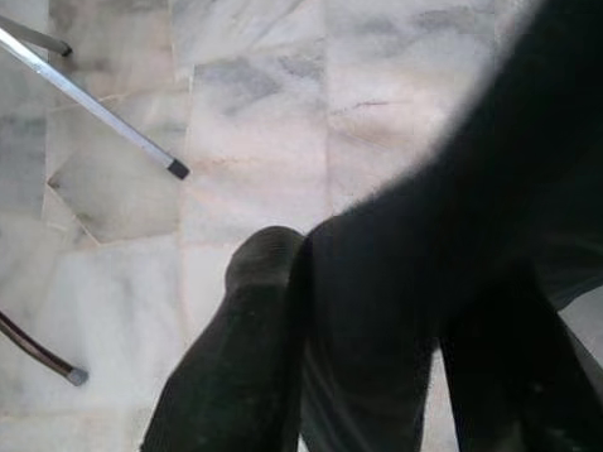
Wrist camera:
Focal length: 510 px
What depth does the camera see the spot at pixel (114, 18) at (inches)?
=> 43.2 in.
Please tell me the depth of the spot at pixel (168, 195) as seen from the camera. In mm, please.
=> 909 mm.
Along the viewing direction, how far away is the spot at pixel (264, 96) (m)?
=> 0.898 m.
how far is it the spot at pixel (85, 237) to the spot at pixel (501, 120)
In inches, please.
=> 37.5 in.
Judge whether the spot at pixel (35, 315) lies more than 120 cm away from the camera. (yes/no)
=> No.
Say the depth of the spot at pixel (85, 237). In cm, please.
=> 94.5 cm.
